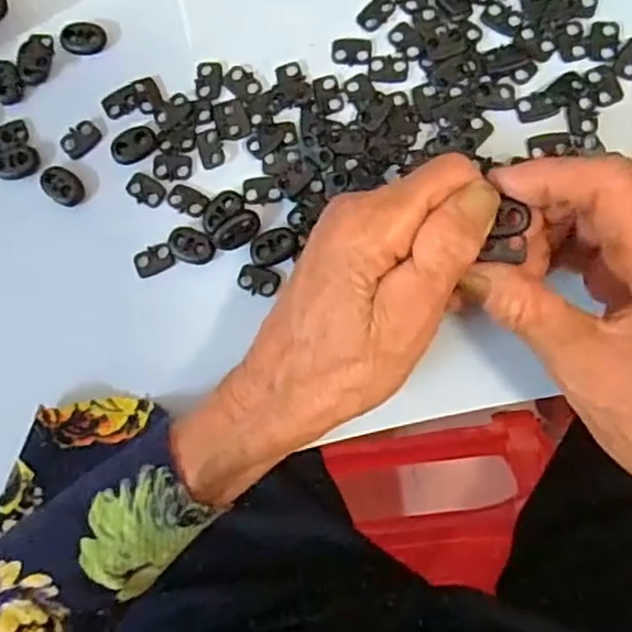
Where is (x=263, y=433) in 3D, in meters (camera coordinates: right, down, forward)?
(-0.018, 0.041, 0.245)

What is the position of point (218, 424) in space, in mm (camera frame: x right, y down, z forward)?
(-35, 39, 253)

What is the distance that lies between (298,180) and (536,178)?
0.367 feet

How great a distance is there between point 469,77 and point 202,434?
191 mm

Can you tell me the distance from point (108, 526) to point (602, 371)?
184 mm

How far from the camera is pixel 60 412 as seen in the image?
0.301 m

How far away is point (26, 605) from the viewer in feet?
0.850

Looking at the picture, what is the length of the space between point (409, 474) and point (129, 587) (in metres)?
0.742

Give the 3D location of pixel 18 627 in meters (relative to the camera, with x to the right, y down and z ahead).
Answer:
(-0.109, 0.113, 0.259)

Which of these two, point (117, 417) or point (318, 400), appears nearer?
point (318, 400)

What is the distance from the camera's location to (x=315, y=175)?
0.308 m

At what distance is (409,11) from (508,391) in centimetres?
17.5

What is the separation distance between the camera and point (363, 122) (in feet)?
1.007

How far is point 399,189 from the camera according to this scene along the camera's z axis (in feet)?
0.771

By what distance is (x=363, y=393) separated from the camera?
0.238 m

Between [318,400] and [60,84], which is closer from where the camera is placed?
[318,400]

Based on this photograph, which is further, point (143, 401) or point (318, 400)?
point (143, 401)

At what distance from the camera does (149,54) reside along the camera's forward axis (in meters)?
0.324

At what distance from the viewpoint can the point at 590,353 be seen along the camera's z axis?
0.236 m

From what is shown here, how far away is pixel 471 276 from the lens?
0.242 metres

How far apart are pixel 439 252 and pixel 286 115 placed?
122 mm
